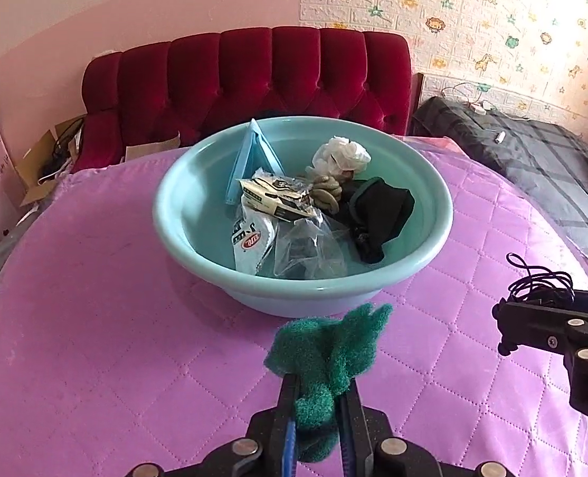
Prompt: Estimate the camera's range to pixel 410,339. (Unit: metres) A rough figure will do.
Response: ~0.27 metres.

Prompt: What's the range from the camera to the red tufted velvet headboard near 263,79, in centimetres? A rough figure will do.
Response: ~107 centimetres.

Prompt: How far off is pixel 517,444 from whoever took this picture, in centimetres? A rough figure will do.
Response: ~19 centimetres.

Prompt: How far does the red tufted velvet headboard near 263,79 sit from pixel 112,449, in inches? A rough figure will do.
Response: ~45 inches.

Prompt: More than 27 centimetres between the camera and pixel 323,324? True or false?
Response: False.

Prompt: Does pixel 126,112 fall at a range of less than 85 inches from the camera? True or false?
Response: True.

